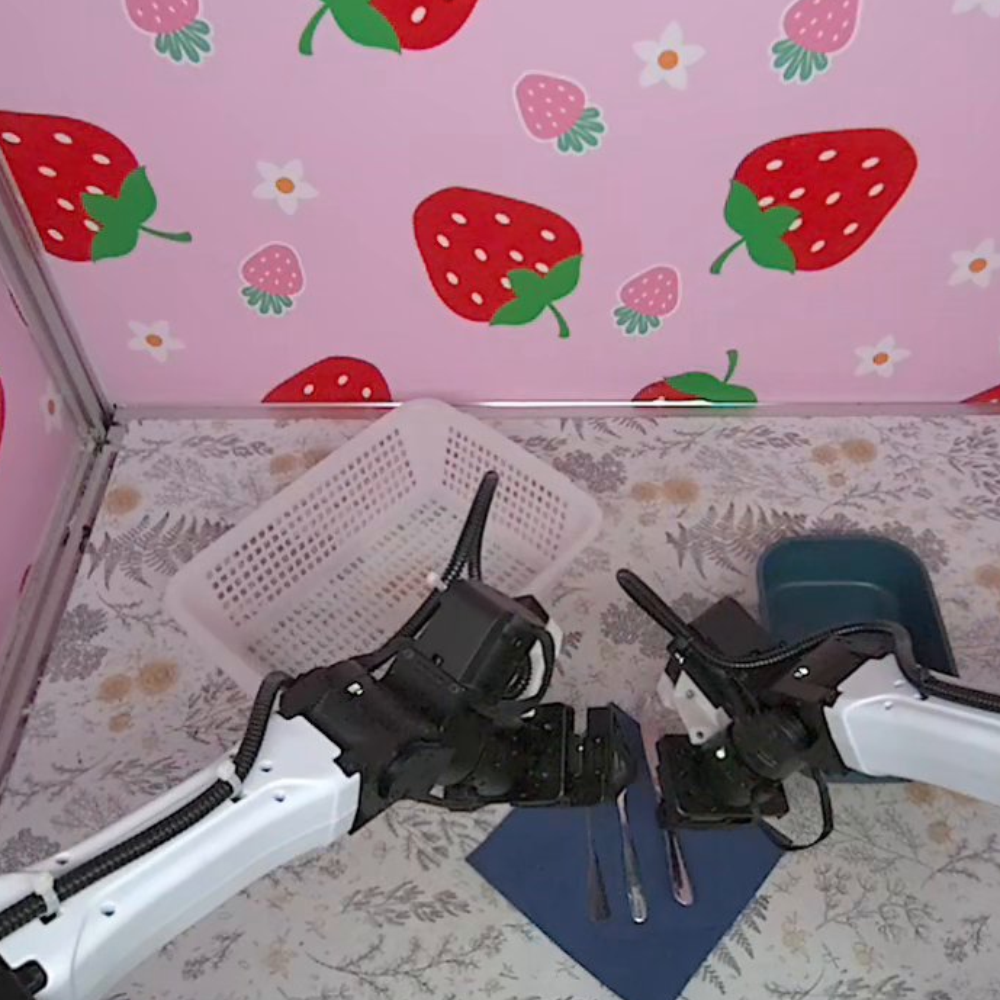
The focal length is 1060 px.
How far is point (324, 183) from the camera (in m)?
1.060
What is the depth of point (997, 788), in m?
0.566
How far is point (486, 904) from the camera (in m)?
0.877
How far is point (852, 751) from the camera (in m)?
0.645
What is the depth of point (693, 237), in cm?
111.5
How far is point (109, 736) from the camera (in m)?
0.980
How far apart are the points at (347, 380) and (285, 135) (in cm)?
32.2
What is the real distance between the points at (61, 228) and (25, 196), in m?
0.044
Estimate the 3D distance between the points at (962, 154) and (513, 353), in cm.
51.2
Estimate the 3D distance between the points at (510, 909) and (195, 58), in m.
0.797
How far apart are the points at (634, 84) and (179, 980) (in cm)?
86.7
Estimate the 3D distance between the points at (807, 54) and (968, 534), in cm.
52.0
